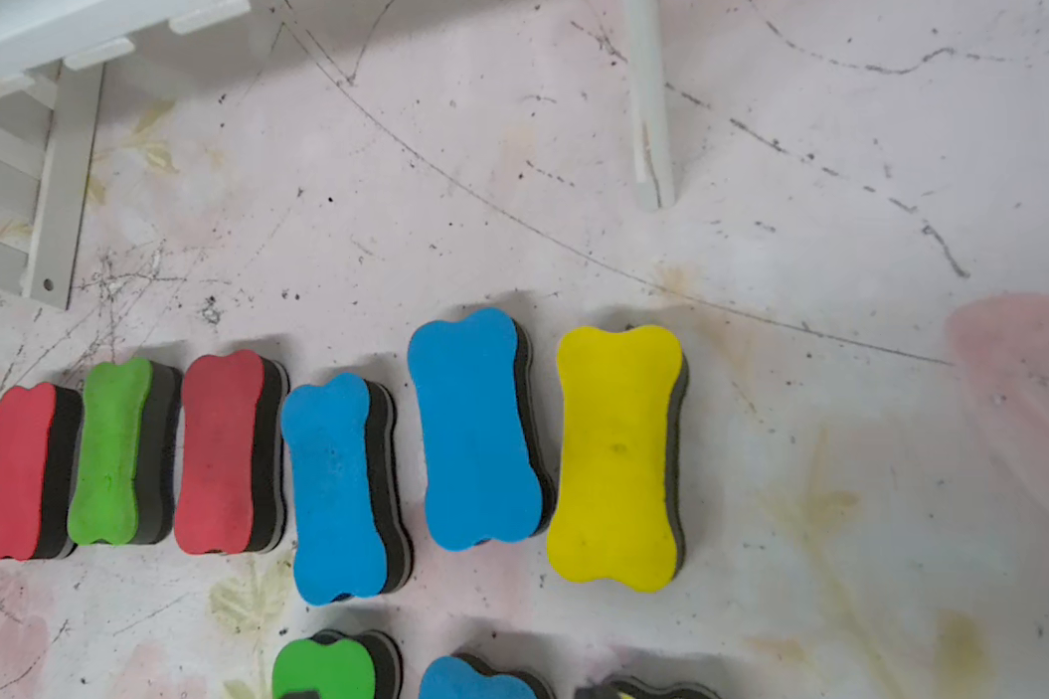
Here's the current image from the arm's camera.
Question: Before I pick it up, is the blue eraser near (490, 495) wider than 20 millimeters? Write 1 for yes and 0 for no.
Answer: 1

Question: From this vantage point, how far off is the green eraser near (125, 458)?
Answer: Maybe 26.8 centimeters.

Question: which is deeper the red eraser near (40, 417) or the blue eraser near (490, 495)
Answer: The red eraser.

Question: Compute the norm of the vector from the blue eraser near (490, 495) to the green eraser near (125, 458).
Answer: My estimate is 15.4 centimeters.

